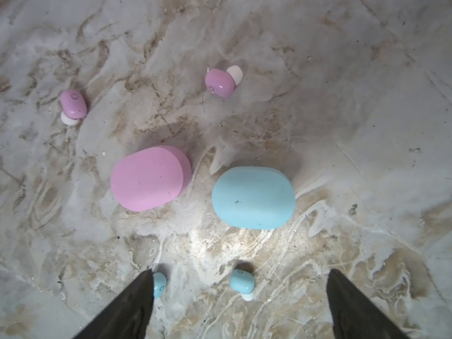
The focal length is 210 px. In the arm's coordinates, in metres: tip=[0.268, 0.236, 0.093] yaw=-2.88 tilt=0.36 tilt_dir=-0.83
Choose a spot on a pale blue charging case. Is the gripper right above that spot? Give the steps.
Pale blue charging case: pixel (254, 198)
Spot straight below the gripper: (251, 228)
Offset right in the picture ≈ 0.003 m
Offset up in the picture ≈ 0.021 m
Picture right, in the arm's axes = (cos(yaw), sin(yaw)) = (cos(-2.88), sin(-2.88)) = (-0.966, -0.259)
Picture up, in the arm's axes = (-sin(yaw), cos(yaw)) = (0.259, -0.966)
Move = offset right × picture right + offset up × picture up = 0.003 × (-0.966, -0.259) + 0.021 × (0.259, -0.966) = (0.003, -0.021) m
New position = tip + move = (0.268, 0.236) + (0.003, -0.021) = (0.271, 0.215) m
Distance to move = √(0.003² + (-0.021)²) = 0.021 m
Lined up (within 0.02 m)? 0.021 ≥ 0.02, so no
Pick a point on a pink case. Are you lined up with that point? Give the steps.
Pink case: pixel (151, 176)
Spot straight below the gripper: (251, 228)
Offset right in the picture ≈ -0.071 m
Offset up in the picture ≈ 0.035 m
Picture right, in the arm's axes = (cos(yaw), sin(yaw)) = (cos(-2.88), sin(-2.88)) = (-0.966, -0.259)
Picture up, in the arm's axes = (-sin(yaw), cos(yaw)) = (0.259, -0.966)
Move = offset right × picture right + offset up × picture up = -0.071 × (-0.966, -0.259) + 0.035 × (0.259, -0.966) = (0.078, -0.015) m
New position = tip + move = (0.268, 0.236) + (0.078, -0.015) = (0.346, 0.221) m
Distance to move = √(0.078² + (-0.015)²) = 0.079 m
Lined up (within 0.02 m)? 0.079 ≥ 0.02, so no
